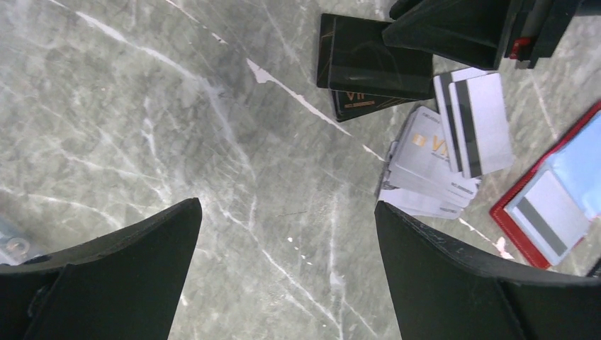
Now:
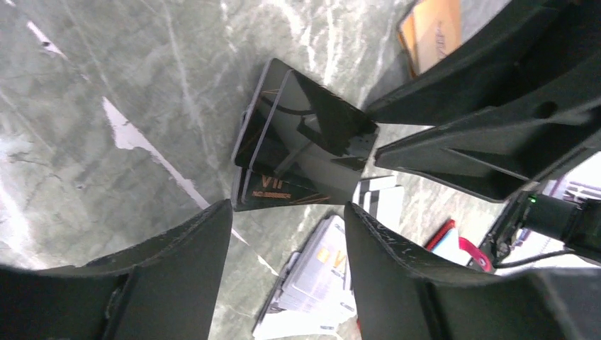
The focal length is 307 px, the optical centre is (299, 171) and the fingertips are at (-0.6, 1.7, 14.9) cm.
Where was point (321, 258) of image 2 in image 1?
[417, 142]
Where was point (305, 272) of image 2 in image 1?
[403, 153]
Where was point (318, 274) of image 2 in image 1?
[418, 156]
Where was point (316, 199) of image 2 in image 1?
[397, 100]
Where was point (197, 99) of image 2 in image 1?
[291, 45]
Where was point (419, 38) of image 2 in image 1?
out of view
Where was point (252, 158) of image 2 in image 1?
[328, 79]
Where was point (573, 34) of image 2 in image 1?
out of view
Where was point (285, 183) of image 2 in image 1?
[366, 95]
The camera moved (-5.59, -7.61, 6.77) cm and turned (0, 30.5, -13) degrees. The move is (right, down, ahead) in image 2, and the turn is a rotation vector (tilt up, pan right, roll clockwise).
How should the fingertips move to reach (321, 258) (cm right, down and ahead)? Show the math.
In image 1: (417, 142)
Lens distortion: small
With the camera's turn undone = (417, 142) rotated by (0, -30.5, 13) degrees = (252, 151)
Disparity in y = 151 - 258 = -107 px
Pixels from centre = 151 - 171 = -20 px
Depth = (focal length * move down - pixels from centre * move ahead) / disparity = (307 * (-7.61) - (-20) * 6.77) / (-107) = (-2336.27 - (-135.4)) / (-107) = -2200.87 / (-107) = 20.6 cm
Right of the camera = (x - centre x) * depth / focal length = (321 - 299) * 20.6 / 307 = 1.5 cm
Down from the camera = (y - centre y) * depth / focal length = (258 - 171) * 20.6 / 307 = 5.8 cm
From the fingertips = (right, down, depth) - fingertips = (1.5, 5.8, 20.6) - (-0.6, 1.7, 14.9) = (2.1, 4.1, 5.7) cm
Would the fingertips close on that exact spot? no
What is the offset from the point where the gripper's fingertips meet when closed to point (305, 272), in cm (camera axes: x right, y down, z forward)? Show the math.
In image 1: (403, 153)
Lens distortion: small
With the camera's turn undone = (403, 153) rotated by (0, -30.5, 13) degrees = (238, 158)
Disparity in y = 158 - 272 = -114 px
Pixels from centre = 158 - 171 = -13 px
Depth = (focal length * move down - pixels from centre * move ahead) / disparity = (307 * (-7.61) - (-13) * 6.77) / (-114) = (-2336.27 - (-88.01)) / (-114) = -2248.26 / (-114) = 19.7 cm
Right of the camera = (x - centre x) * depth / focal length = (305 - 299) * 19.7 / 307 = 0.4 cm
Down from the camera = (y - centre y) * depth / focal length = (272 - 171) * 19.7 / 307 = 6.5 cm
From the fingertips = (right, down, depth) - fingertips = (0.4, 6.5, 19.7) - (-0.6, 1.7, 14.9) = (1.0, 4.8, 4.8) cm
Would the fingertips close on that exact spot? no
